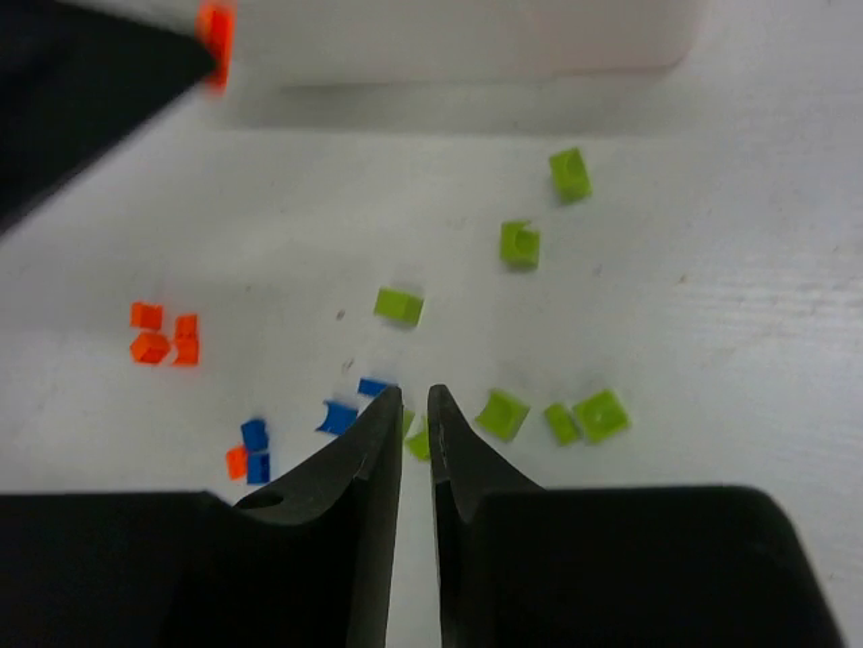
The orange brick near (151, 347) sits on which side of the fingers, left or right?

Left.

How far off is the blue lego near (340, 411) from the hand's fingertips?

0.123 metres.

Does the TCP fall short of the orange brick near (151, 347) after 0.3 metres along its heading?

Nope.

